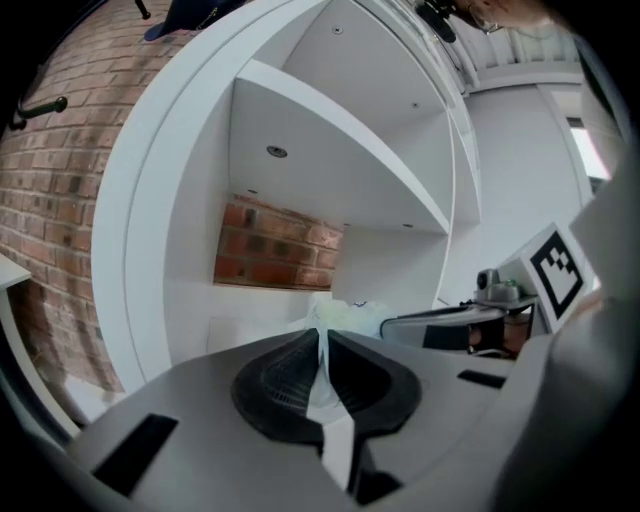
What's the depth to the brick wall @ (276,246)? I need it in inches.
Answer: 14.4
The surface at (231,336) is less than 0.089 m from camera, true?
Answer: Nope.
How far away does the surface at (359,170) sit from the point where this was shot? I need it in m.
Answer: 0.094
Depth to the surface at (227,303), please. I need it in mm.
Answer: 249
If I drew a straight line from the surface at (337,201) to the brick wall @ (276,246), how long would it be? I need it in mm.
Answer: 236
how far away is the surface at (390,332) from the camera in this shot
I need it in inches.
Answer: 4.8
